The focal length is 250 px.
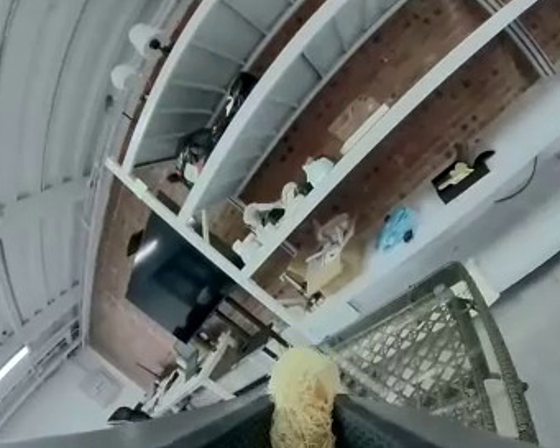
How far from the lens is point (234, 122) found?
93.2cm

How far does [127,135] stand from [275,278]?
1.614 meters

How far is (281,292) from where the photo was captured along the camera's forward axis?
187.8cm

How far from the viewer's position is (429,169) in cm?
130.1

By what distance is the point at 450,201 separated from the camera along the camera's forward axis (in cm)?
83.0

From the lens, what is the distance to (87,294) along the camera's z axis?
8.683ft

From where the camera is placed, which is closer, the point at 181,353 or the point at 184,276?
the point at 184,276

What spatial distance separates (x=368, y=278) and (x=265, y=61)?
133.5cm

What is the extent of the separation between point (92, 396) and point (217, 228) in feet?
12.674

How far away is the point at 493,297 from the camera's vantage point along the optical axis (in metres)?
0.754

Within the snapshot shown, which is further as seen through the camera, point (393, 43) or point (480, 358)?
point (393, 43)

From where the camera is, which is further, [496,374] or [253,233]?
[253,233]

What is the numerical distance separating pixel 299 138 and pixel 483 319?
1355 mm

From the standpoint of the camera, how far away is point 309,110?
141.7cm

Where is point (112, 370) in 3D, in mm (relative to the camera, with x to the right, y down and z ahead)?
(-2983, 2378, 3441)

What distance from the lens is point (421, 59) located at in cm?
113.2

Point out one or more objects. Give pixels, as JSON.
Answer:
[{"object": "yellow scrubber", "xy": [304, 386]}]

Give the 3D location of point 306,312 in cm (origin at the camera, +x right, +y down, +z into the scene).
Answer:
(13.1, 45.4, 121.0)
